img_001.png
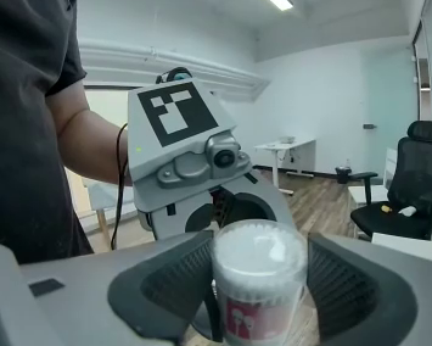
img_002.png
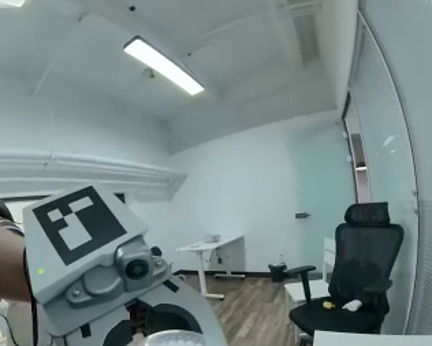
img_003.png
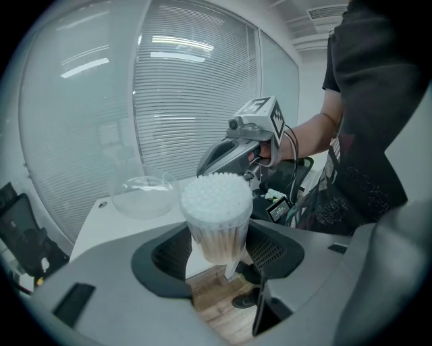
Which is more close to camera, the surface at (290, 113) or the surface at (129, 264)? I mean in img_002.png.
the surface at (129, 264)
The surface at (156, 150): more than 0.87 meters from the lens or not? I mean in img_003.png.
no
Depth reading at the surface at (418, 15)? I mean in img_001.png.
0.77 meters
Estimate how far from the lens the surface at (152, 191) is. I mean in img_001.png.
0.14 meters
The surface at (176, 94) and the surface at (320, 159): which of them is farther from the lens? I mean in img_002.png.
the surface at (176, 94)
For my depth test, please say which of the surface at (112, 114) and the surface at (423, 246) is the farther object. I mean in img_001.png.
the surface at (112, 114)
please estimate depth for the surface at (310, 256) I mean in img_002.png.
2.83 meters
